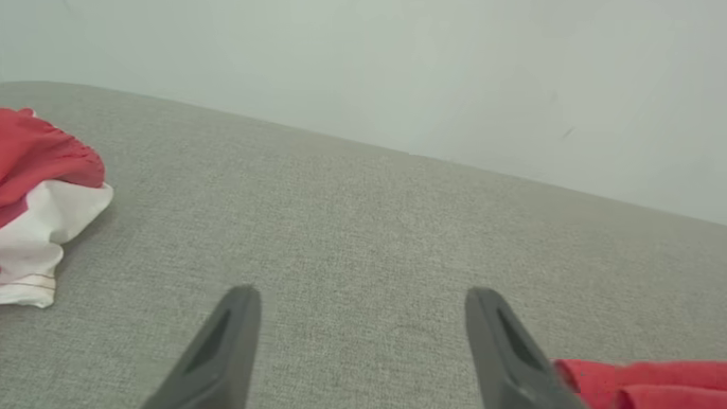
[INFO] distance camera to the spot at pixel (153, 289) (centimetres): 22
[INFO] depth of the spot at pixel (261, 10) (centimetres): 58
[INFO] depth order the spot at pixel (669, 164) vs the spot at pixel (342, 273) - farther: spot at pixel (669, 164)
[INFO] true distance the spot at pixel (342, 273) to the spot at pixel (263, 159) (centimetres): 14
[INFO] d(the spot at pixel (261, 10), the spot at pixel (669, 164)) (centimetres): 51
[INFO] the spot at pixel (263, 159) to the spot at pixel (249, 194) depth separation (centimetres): 5
